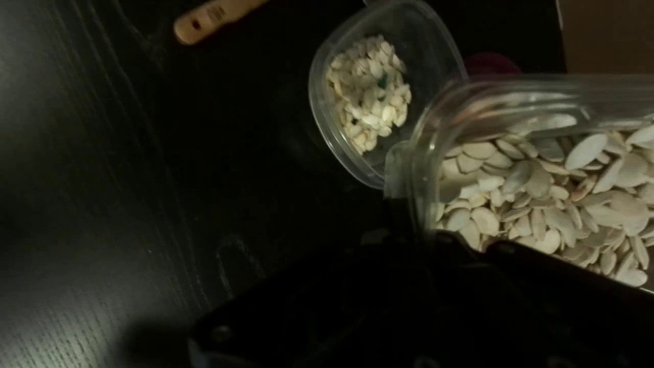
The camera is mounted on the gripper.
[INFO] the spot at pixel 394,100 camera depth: 41.7 cm
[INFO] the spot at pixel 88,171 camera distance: 31.8 cm
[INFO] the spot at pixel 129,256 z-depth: 33.9 cm
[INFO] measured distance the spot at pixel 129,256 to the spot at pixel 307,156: 19.5 cm
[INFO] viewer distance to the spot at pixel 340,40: 32.9 cm
